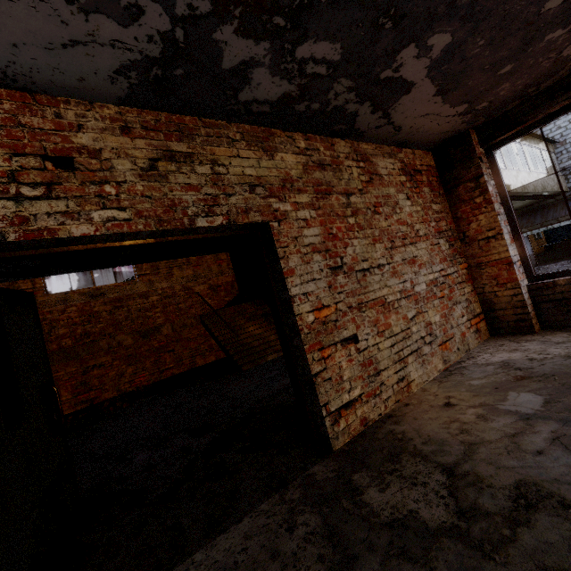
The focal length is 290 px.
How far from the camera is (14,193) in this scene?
174 cm

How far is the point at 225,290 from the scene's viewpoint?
39.2 ft

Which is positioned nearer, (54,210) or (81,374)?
(54,210)

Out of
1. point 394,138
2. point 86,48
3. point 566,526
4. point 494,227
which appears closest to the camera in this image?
point 566,526

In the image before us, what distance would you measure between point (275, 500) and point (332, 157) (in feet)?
11.3

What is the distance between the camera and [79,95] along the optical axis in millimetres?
1999

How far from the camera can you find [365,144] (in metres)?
3.83

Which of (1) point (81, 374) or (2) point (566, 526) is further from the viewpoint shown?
(1) point (81, 374)

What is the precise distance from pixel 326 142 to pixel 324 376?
267 centimetres

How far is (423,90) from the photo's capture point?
3059mm

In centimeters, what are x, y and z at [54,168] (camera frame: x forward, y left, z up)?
(187, 151, 77)

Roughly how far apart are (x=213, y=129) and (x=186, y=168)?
0.51 m

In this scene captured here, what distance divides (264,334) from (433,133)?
6.69 meters

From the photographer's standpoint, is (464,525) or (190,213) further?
(190,213)

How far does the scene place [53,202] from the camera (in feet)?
6.01

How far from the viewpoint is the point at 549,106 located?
12.3 ft

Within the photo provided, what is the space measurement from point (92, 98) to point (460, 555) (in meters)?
3.55

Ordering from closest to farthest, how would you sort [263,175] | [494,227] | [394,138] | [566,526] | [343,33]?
[566,526] → [343,33] → [263,175] → [394,138] → [494,227]

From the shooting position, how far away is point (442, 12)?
2150 millimetres

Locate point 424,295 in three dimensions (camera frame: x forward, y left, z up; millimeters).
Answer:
(3859, -1875, -139)

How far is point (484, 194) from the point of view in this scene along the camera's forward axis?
14.2ft

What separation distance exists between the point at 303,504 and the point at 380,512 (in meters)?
0.55

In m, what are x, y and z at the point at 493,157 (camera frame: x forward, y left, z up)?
(4.41, -3.22, 1.98)
